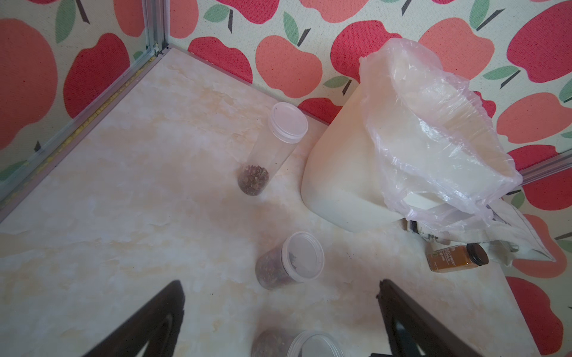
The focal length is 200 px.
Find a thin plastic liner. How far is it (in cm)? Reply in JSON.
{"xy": [441, 156], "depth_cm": 21.9}
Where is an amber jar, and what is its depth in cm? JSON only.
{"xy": [459, 257], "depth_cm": 44.3}
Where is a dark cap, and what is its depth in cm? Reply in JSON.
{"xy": [477, 254], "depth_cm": 42.3}
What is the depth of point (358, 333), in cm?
34.5
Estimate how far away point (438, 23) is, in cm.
43.9
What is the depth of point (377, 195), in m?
0.30
